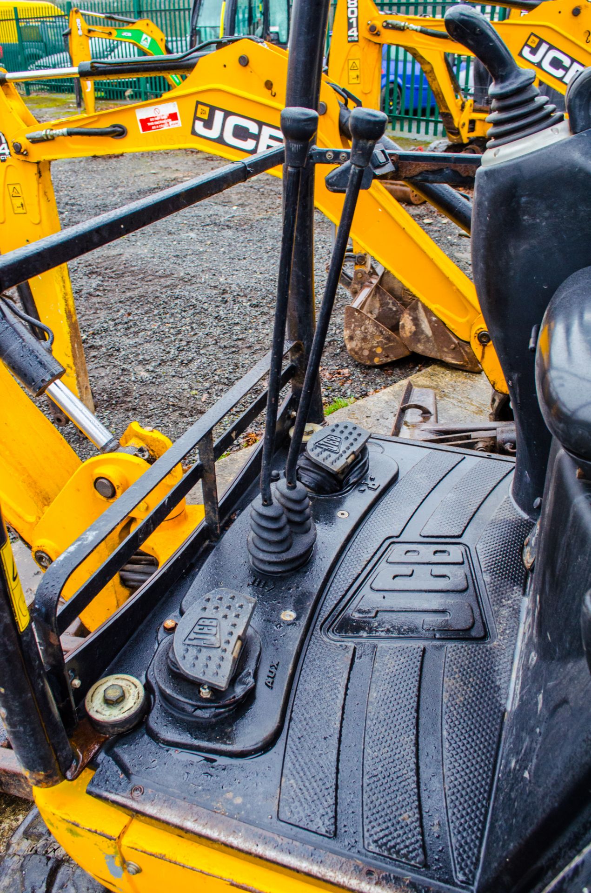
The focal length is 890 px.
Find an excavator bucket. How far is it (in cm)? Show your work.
Position in the image: (396, 323)
Endpoints: (341, 281), (479, 370)
Span in pixels = √((479 - 341)² + (370 - 281)²) = 164 px
True span ≈ 50.0 cm
Distance = focal length · true span / span in pixels = 890 · 50.0 / 164 = 271.3 cm
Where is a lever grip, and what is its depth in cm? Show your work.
Position in the image: (298, 133)
Endpoints: (295, 167), (300, 106)
Span in pixels = √((300 - 295)² + (167 - 106)²) = 61 px
True span ≈ 6.7 cm
Distance = focal length · true span / span in pixels = 890 · 6.7 / 61 = 97.8 cm
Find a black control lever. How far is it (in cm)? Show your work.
Position in the image: (294, 511)
Endpoints: (276, 571), (294, 107)
Span in pixels = √((294 - 276)² + (571 - 107)²) = 464 px
True span ≈ 62.4 cm
Distance = focal length · true span / span in pixels = 890 · 62.4 / 464 = 119.7 cm
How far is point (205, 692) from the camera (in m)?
1.031
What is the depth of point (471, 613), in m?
1.148
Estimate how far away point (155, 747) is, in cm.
102.5
